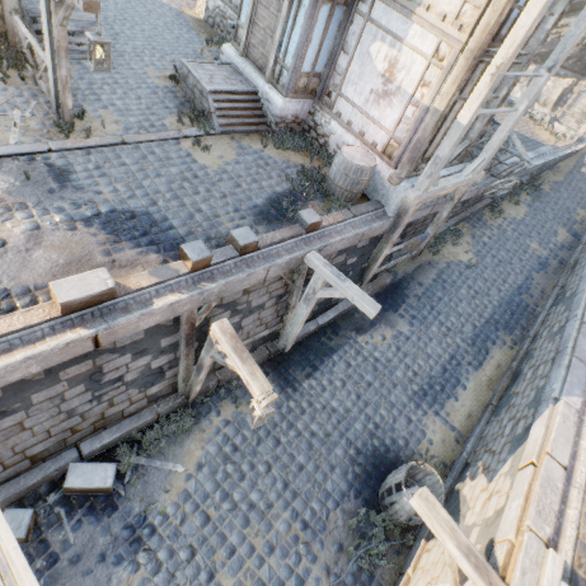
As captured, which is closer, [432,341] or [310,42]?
[310,42]

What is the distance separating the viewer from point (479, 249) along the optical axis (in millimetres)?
14245

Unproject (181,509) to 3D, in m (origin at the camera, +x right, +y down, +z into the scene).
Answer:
(-2.04, 3.93, 7.86)

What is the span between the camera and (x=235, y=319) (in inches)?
336

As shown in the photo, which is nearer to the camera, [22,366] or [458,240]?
[22,366]

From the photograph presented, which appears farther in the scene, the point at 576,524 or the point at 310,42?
the point at 310,42

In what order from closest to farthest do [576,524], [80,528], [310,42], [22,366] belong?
[22,366]
[576,524]
[80,528]
[310,42]

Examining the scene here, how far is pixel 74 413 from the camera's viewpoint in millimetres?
7064

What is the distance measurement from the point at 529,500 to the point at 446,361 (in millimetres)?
5461

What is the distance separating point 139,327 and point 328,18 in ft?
27.0

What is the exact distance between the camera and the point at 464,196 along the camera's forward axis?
40.8ft

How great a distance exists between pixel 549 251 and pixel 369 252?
8635mm

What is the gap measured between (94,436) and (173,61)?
9.82 m

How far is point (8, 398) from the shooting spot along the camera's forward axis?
5947mm

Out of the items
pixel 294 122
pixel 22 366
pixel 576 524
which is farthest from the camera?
pixel 294 122

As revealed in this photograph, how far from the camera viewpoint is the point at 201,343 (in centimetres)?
826

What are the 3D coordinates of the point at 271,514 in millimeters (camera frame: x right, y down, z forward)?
(-398, 4250, 8245)

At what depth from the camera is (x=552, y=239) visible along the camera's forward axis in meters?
15.3

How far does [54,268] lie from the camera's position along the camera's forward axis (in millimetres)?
6365

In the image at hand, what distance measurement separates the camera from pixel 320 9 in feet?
29.3

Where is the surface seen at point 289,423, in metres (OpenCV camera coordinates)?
(-0.07, 2.93, 9.48)

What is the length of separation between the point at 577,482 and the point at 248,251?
6751mm

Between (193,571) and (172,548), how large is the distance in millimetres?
523
